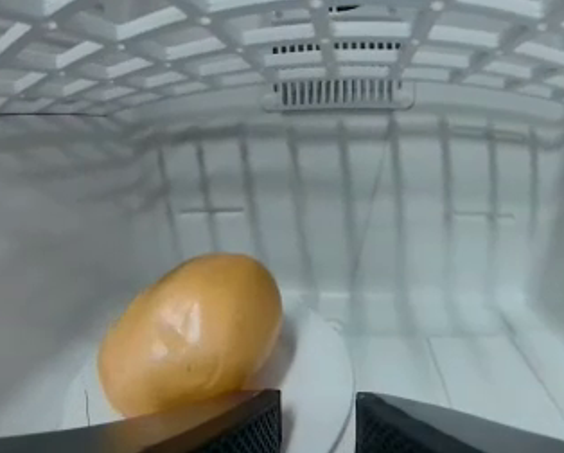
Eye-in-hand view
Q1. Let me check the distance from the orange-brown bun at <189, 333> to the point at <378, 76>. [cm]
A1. 16.5 centimeters

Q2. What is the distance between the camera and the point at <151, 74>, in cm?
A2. 13.4 centimeters

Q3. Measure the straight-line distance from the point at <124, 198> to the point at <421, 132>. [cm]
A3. 22.7 centimeters

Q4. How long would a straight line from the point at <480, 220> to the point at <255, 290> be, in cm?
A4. 16.8 centimeters

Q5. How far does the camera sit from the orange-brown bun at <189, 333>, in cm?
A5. 10.3 centimeters

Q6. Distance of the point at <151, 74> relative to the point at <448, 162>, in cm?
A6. 19.0 centimeters

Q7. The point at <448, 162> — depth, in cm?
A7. 16.8 centimeters

